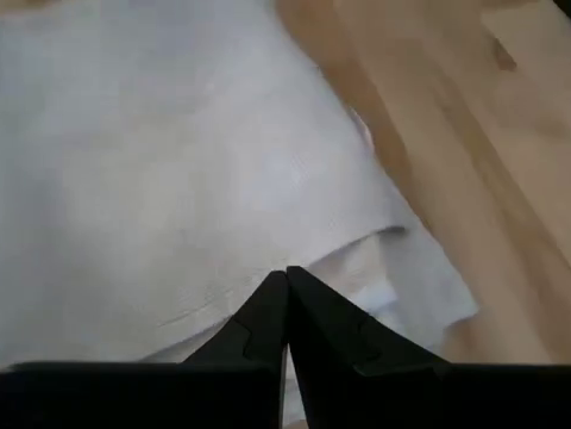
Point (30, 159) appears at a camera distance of 19.8 cm.
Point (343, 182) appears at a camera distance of 19.2 cm.
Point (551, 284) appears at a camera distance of 17.2 cm.
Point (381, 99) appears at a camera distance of 22.5 cm.
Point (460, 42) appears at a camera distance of 25.1 cm.
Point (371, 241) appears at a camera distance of 17.8 cm.
